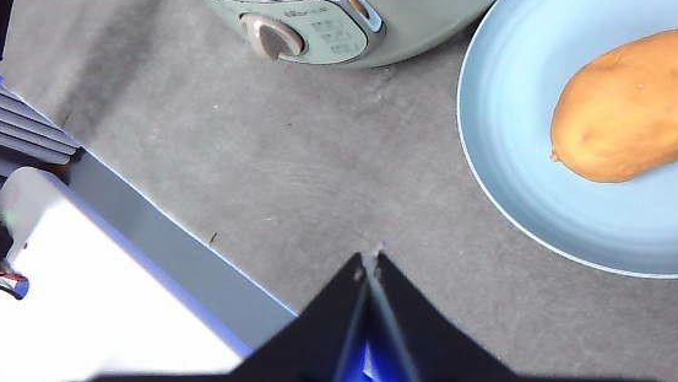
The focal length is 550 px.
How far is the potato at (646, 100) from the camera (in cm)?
26.4
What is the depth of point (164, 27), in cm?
49.6
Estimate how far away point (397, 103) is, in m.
0.38
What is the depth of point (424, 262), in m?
0.34
